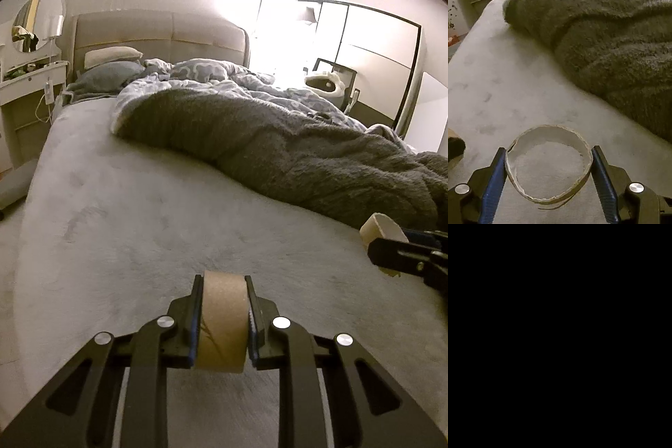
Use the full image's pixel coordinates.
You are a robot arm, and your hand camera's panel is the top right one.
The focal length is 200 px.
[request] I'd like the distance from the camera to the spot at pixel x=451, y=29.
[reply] around 1.409 meters
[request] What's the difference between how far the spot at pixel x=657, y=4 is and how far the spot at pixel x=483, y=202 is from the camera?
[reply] around 0.148 meters
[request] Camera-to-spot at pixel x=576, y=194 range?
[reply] around 0.162 meters
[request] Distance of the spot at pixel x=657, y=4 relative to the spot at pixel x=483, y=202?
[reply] around 0.290 meters
